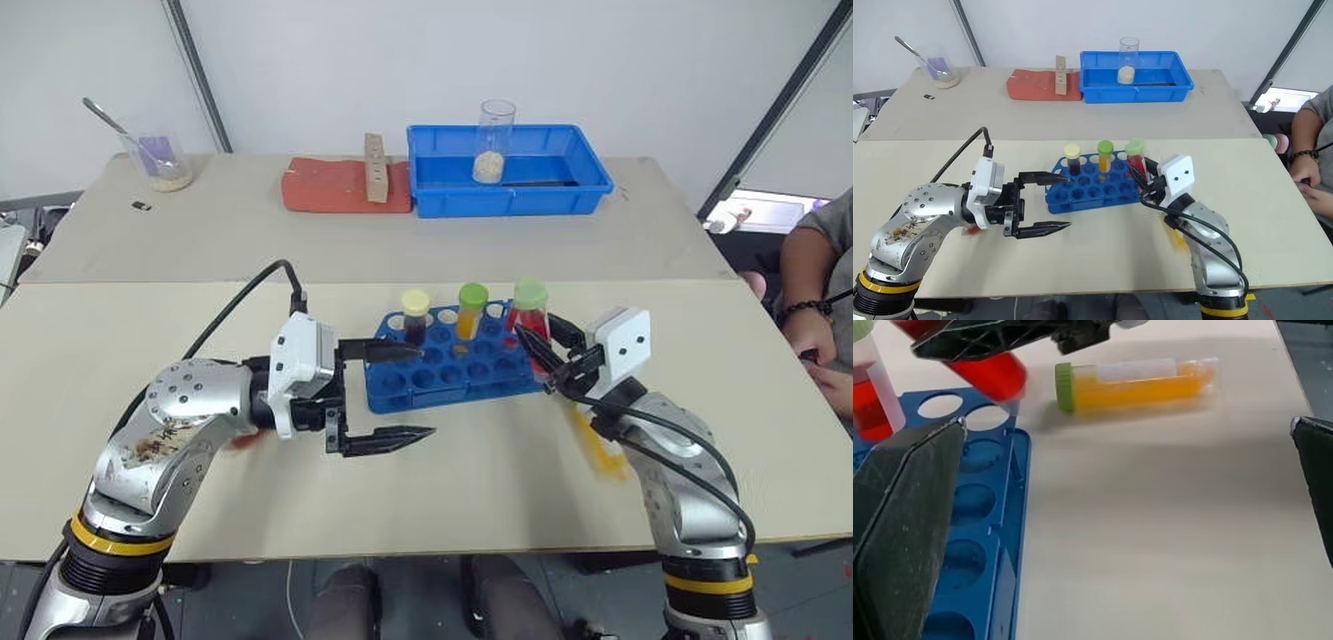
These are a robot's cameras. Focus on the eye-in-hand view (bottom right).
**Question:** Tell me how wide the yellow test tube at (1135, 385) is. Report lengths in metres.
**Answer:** 0.04 m

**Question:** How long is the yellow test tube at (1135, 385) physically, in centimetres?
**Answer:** 11 cm

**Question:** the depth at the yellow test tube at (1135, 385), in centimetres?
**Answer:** 35 cm

